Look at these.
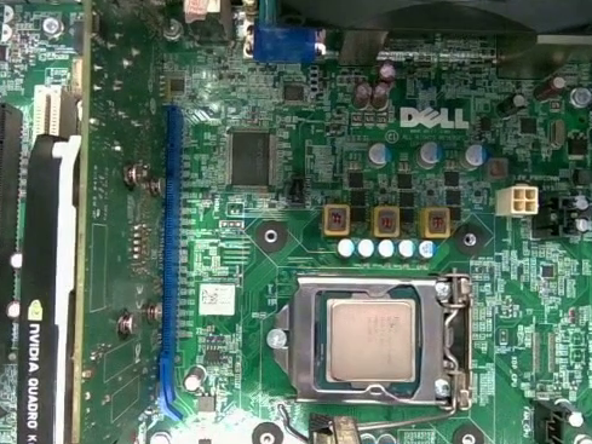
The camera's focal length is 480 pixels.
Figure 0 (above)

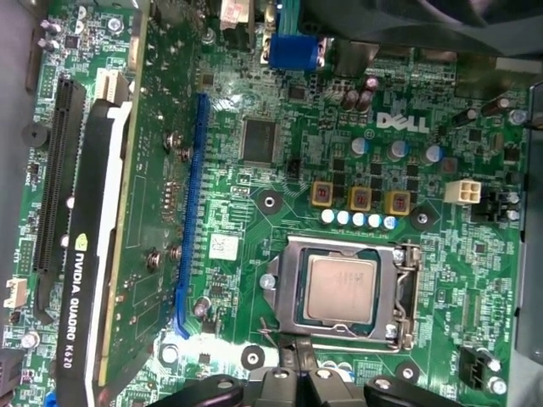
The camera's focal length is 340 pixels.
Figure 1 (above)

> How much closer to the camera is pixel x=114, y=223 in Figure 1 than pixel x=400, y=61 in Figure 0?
96 millimeters
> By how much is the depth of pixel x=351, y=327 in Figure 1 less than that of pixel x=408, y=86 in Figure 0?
28 millimeters
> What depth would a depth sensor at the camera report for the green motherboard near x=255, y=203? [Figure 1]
164 millimeters
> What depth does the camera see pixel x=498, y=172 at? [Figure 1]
166 millimeters
